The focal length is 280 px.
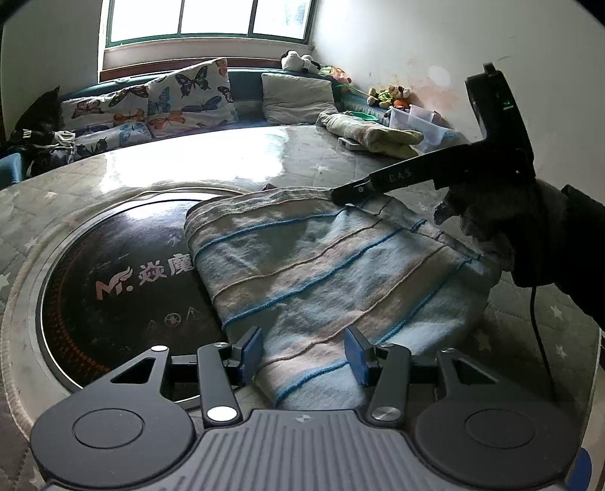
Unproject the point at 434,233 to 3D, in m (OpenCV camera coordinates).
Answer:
(0.123, -0.031, 0.246)

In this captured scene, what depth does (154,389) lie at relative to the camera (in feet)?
0.216

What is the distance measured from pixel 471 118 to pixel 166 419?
204.8 cm

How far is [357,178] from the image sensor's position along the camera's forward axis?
0.395 metres

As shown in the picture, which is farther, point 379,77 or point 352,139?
point 379,77

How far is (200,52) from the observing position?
5.971 feet

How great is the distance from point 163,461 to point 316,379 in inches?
4.29

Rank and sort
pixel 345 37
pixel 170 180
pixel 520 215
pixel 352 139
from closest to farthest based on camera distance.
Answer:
1. pixel 520 215
2. pixel 170 180
3. pixel 352 139
4. pixel 345 37

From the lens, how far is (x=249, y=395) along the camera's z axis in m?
0.146

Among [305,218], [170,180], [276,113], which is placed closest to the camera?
[305,218]

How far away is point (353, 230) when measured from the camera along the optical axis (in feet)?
0.806

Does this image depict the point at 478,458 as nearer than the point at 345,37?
Yes

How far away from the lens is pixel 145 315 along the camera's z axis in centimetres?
17.6

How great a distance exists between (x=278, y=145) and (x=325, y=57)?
2621mm

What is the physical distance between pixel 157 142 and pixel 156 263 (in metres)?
0.325

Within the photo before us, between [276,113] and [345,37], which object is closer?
[276,113]

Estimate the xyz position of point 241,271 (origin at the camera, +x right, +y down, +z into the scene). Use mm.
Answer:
(-45, 4, 195)

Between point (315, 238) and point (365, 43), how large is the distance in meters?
2.539

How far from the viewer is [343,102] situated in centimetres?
203.9

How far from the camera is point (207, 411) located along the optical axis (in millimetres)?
62

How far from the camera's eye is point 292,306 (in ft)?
0.602

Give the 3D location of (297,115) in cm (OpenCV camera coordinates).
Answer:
(-5.4, -106.0, 177.3)

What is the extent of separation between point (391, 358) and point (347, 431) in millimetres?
43
